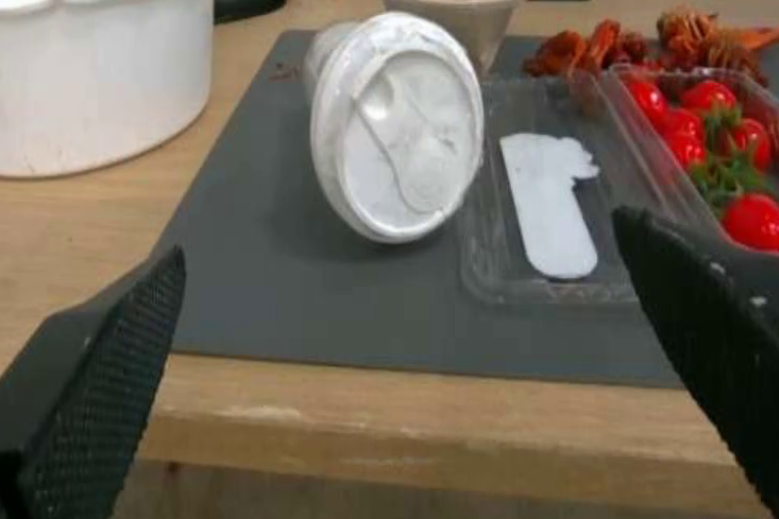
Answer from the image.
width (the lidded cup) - 3.3 in.
